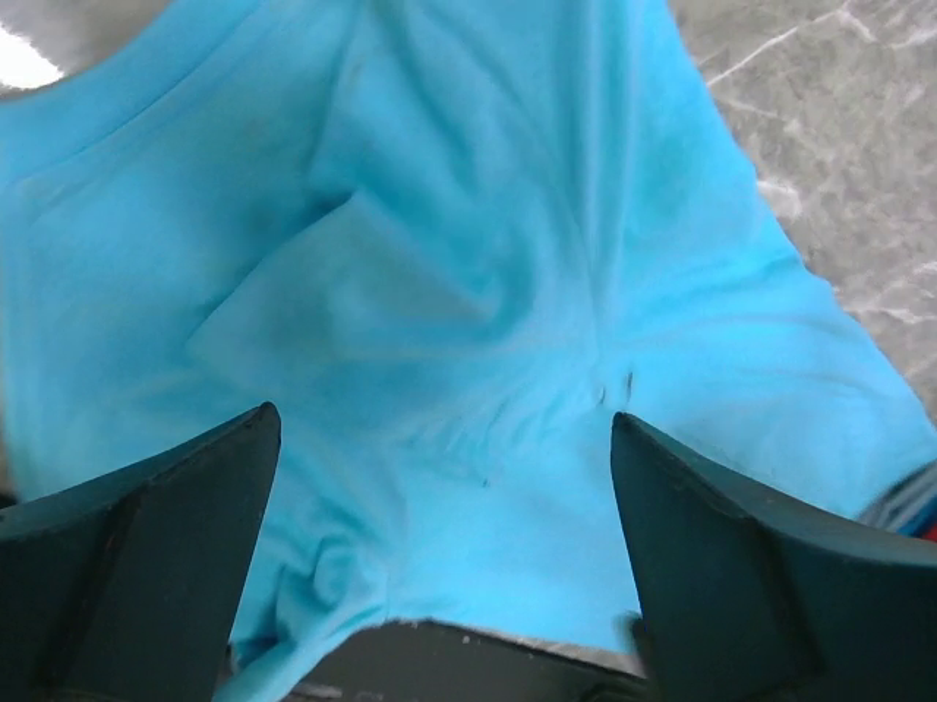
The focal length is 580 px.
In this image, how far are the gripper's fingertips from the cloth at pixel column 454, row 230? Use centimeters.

9.7 centimeters

